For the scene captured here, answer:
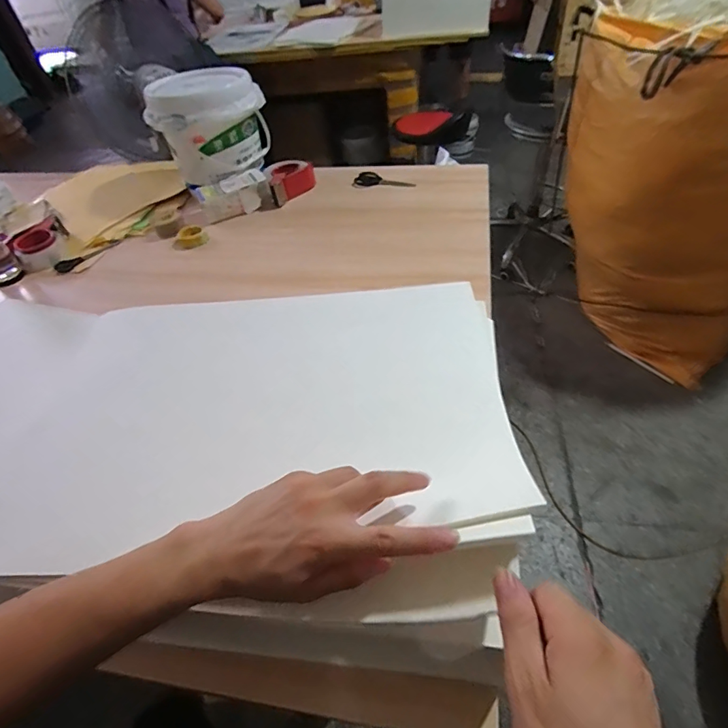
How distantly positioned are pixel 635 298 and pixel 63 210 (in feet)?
6.001

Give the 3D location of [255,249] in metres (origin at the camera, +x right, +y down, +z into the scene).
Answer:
(-0.240, -0.253, 0.989)

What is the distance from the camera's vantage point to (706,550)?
1189 mm

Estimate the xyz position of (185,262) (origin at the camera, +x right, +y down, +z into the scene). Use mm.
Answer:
(-405, -231, 1022)

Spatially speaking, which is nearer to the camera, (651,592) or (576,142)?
(651,592)

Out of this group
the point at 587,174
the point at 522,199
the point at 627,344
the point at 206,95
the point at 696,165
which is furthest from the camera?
the point at 522,199

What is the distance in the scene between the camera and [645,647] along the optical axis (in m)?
1.047

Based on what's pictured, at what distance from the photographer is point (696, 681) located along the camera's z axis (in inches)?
40.17

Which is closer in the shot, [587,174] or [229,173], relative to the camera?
[229,173]

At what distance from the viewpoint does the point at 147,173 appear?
1285 millimetres

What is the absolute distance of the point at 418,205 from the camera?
1072 millimetres

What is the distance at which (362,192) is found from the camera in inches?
45.48

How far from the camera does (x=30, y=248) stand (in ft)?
3.411

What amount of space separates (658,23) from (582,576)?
152.0 cm

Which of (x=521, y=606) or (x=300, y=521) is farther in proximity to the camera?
(x=300, y=521)

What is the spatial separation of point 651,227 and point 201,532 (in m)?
1.605

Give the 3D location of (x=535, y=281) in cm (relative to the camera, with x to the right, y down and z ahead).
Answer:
(82.0, -39.2, 214.7)

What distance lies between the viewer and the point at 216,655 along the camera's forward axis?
17.23 inches

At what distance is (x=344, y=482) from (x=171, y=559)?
0.432 feet

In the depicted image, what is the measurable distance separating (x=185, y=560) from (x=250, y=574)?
0.048 meters

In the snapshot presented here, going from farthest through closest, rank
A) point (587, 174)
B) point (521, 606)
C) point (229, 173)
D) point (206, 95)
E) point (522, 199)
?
point (522, 199), point (587, 174), point (229, 173), point (206, 95), point (521, 606)

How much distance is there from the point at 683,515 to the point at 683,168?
98.3 cm

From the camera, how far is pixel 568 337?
1.819m
